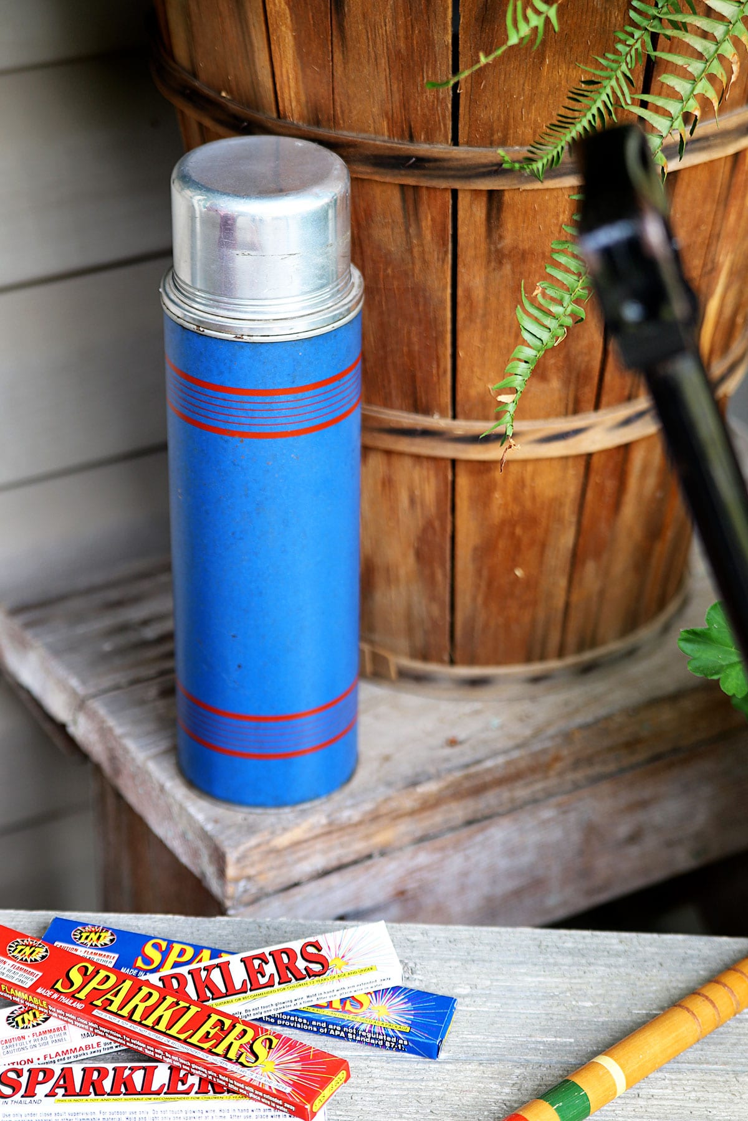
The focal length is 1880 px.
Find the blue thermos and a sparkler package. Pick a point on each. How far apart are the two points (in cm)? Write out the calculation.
Blue thermos: at (265, 469), depth ≈ 94.7 cm
Sparkler package: at (293, 972), depth ≈ 88.0 cm
Difference in the image plane ≈ 24.0 cm
Depth difference = 94.7 - 88.0 = 6.7 cm
Straight-line distance = sqrt(difference in the image plane^2 + depth difference^2) = sqrt(24.0^2 + 6.7^2) = 24.9 cm
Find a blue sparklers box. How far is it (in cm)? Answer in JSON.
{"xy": [379, 1019], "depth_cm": 86.2}
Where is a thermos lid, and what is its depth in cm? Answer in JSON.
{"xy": [260, 240], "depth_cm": 88.3}
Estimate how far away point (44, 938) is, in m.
0.90
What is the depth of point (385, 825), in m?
1.11
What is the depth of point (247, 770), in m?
1.06
